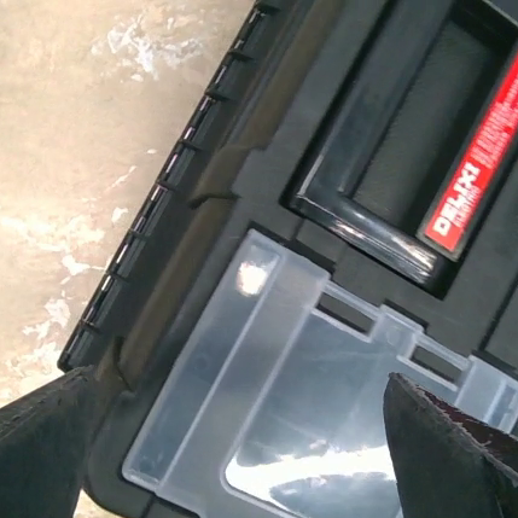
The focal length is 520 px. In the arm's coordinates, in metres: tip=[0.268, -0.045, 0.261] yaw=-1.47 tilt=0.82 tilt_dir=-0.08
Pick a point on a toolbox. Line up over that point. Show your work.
Toolbox: at (386, 222)
Where the gripper would land: (222, 355)
Gap right in the image ≈ 0.065 m
Gap up in the image ≈ 0.051 m
Image right, in the arm's axes = (cos(yaw), sin(yaw)) = (cos(-1.47), sin(-1.47)) = (0.101, -0.995)
Image up, in the arm's axes = (-sin(yaw), cos(yaw)) = (0.995, 0.101)
Move = gap right · image right + gap up · image up = 0.065 · (0.101, -0.995) + 0.051 · (0.995, 0.101) = (0.057, -0.060) m
Target = tip + move = (0.268, -0.045) + (0.057, -0.060) = (0.325, -0.105) m
Length of the move = √(0.057² + (-0.060)²) = 0.083 m
Lined up before the move (within 0.02 m)? 0.083 ≥ 0.02, so no
